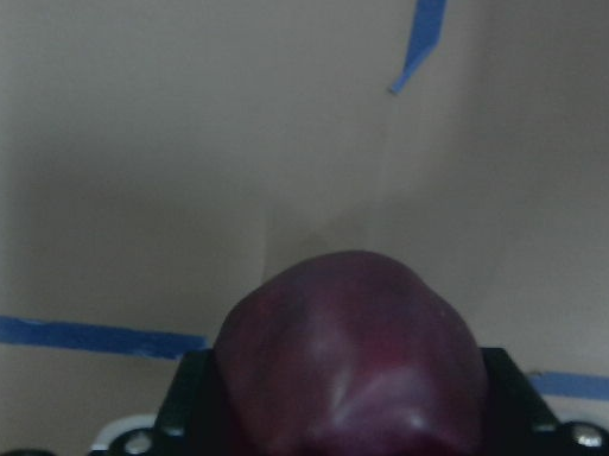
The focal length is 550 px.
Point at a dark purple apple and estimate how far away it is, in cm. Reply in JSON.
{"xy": [346, 360], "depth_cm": 13.1}
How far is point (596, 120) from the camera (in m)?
0.191
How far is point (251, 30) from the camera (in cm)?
17.8
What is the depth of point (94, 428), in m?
0.197
